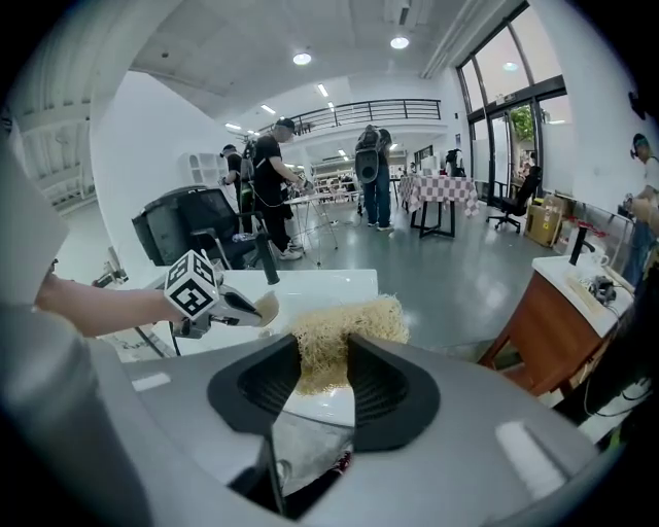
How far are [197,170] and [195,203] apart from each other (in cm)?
182.0

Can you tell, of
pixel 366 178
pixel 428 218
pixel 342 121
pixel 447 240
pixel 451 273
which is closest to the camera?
pixel 451 273

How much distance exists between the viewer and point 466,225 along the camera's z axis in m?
1.999

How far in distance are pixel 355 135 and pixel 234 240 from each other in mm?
5589

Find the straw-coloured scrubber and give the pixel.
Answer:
(348, 323)

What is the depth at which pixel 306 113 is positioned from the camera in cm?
478.1

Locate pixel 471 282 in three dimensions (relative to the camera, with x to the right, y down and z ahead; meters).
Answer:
(1.200, 0.211, 1.009)

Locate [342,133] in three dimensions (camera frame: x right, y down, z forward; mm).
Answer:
(586, -4377, 4660)

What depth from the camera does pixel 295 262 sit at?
1836mm

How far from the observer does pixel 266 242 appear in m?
0.498

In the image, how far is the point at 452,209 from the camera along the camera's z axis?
154.9cm

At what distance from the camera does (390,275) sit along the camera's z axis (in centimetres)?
132.1

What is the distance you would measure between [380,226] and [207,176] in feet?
10.706

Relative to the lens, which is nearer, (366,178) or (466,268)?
(466,268)

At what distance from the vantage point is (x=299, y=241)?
246.0cm

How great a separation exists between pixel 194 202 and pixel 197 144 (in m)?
2.315

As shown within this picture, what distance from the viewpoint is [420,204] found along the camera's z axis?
1.523m

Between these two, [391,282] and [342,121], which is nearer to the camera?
[391,282]
